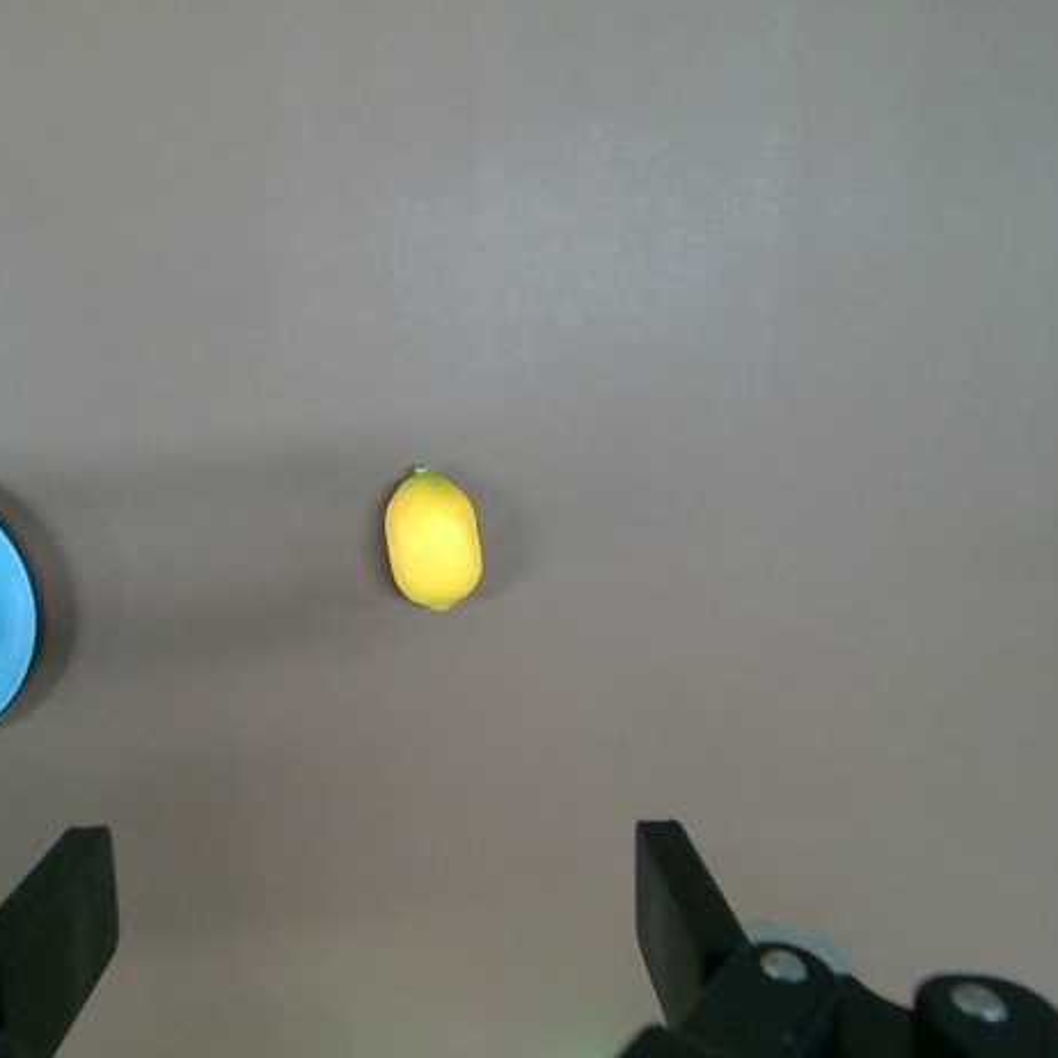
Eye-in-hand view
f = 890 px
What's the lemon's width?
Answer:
5.8 cm
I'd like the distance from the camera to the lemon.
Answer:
55.1 cm
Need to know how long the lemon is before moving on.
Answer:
9.3 cm
